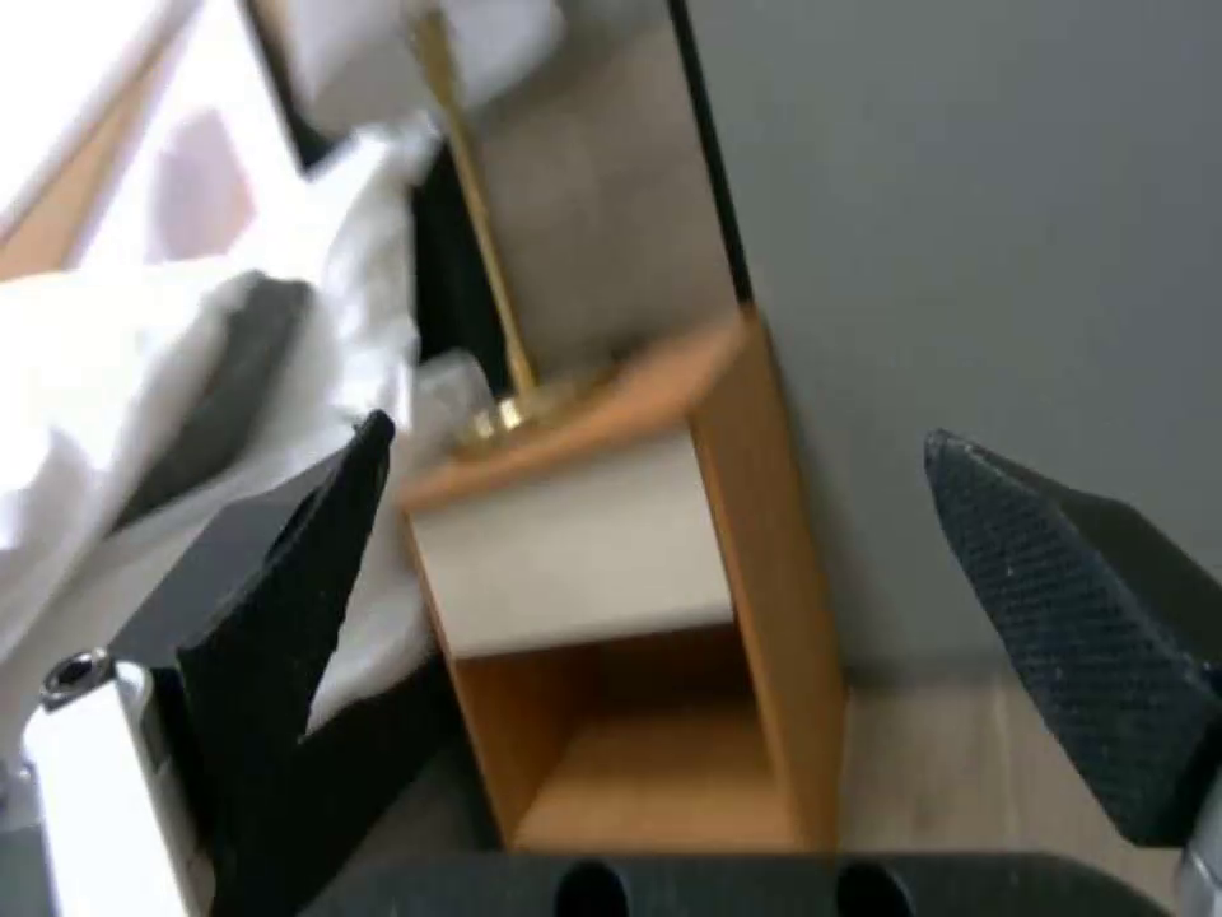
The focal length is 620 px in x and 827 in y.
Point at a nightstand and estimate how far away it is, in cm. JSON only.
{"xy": [621, 575], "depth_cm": 60.0}
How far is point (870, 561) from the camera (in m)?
0.816
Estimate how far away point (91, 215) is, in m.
1.303
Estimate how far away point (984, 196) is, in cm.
65.4
